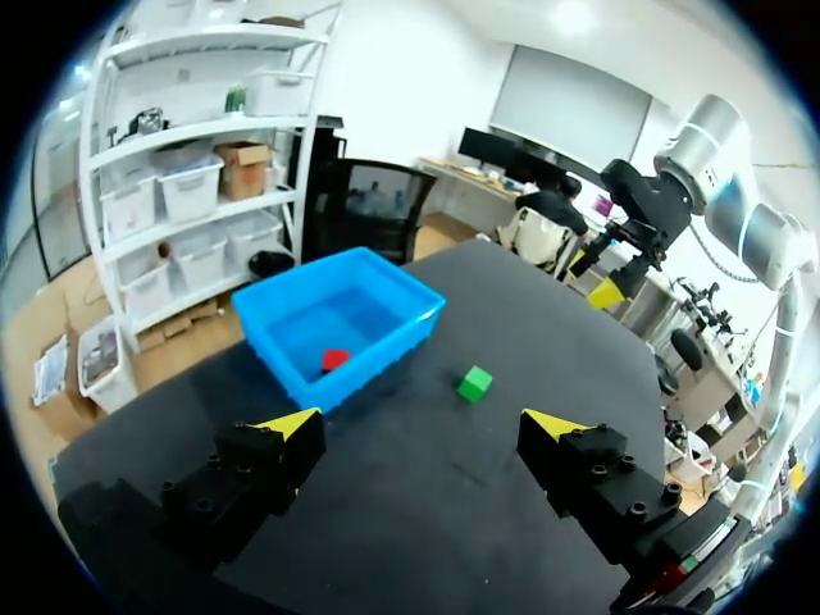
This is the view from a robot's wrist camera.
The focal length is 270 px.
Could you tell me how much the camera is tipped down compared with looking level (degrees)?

37

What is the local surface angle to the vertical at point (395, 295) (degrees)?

1

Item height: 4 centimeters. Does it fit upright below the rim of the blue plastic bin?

Yes

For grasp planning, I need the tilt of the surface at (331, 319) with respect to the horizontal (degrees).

1

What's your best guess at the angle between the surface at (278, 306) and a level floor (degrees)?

86

